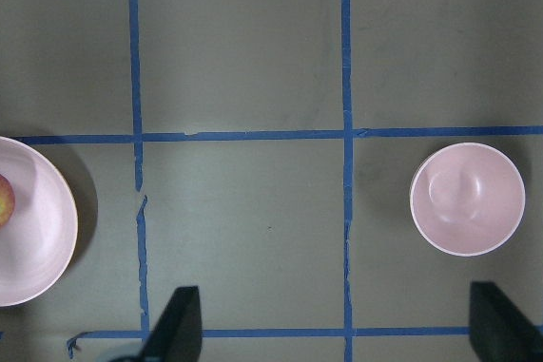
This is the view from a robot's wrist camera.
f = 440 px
the bowl at (x=467, y=193) side relative to gripper (left/right) - right
the bowl at (x=467, y=193) distance from viewpoint - 51 centimetres
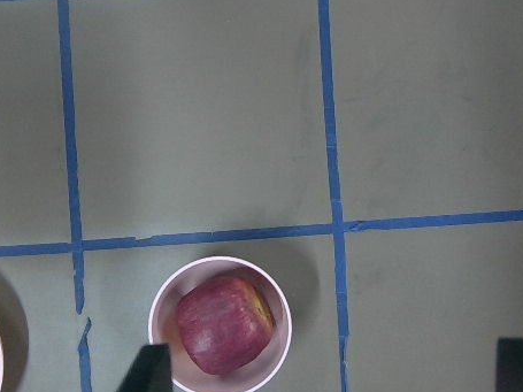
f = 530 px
the bowl at (x=254, y=375) side relative to gripper (left/right) - left
the apple at (x=223, y=317) distance from viewpoint - 45 centimetres
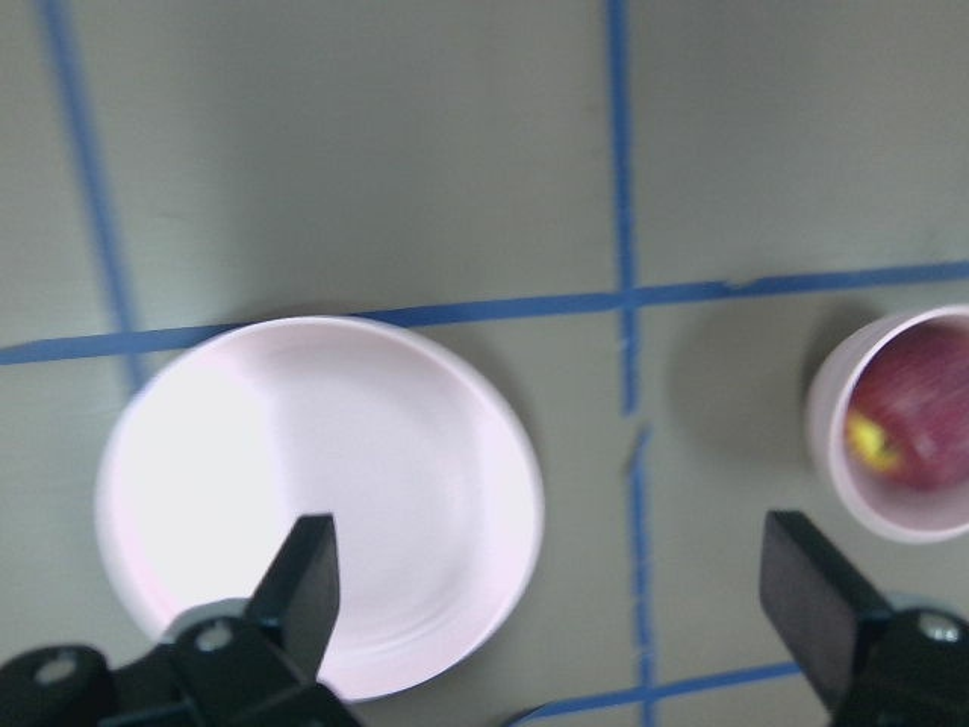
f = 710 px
the apple at (x=906, y=423) side relative to gripper (left/right) - right
the apple at (x=906, y=423) distance from viewpoint - 35 centimetres
